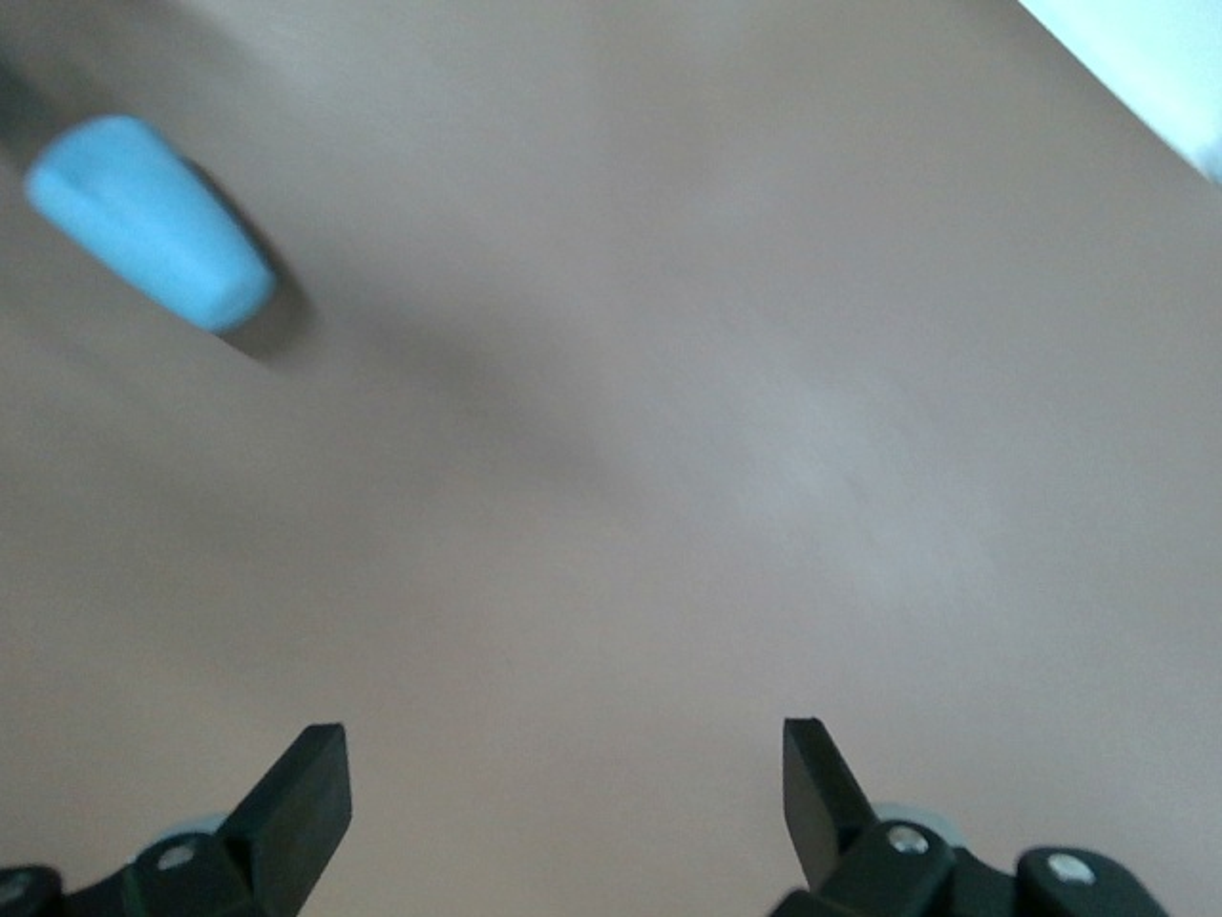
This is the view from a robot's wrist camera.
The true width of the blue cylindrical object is seventy millimetres.
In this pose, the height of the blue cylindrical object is seventy-nine millimetres.
